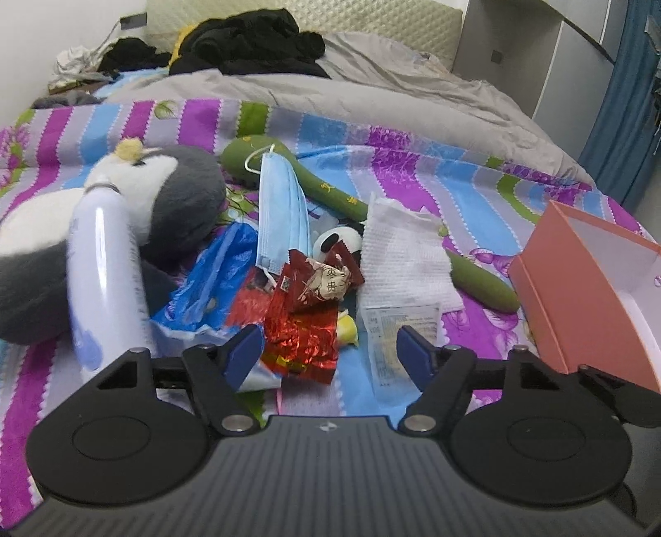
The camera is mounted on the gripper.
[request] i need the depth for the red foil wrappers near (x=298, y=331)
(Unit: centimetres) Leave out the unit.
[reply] 20.9
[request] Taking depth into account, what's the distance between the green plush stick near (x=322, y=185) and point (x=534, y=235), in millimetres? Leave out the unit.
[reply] 263
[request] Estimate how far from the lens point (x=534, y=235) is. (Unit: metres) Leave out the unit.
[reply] 0.298
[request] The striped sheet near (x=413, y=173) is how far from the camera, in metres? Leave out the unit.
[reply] 0.481
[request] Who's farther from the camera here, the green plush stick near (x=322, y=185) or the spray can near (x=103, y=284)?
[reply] green plush stick
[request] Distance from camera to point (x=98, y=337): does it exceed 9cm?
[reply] yes
